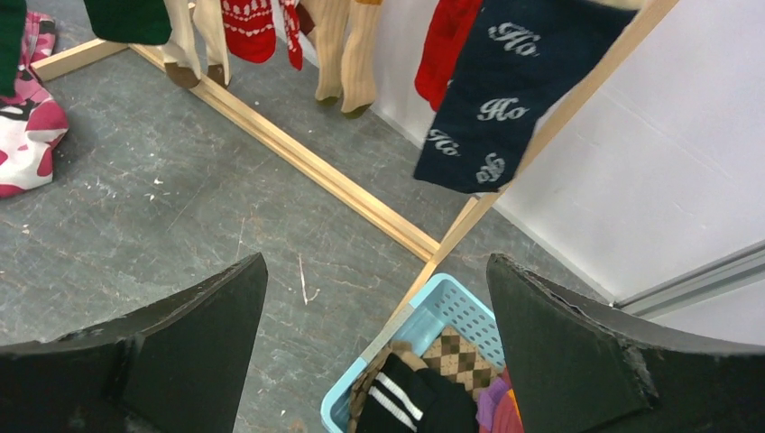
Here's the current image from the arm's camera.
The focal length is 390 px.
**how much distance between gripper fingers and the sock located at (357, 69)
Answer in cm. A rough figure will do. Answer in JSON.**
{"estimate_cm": 44}

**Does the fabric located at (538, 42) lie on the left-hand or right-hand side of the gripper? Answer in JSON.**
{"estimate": "right"}

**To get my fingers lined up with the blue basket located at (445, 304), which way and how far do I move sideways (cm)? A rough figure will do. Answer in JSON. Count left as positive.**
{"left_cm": -8}

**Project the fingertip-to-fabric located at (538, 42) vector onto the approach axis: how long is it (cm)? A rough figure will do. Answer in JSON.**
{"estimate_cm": 15}

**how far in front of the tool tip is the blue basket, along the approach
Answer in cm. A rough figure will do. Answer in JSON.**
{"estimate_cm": 14}

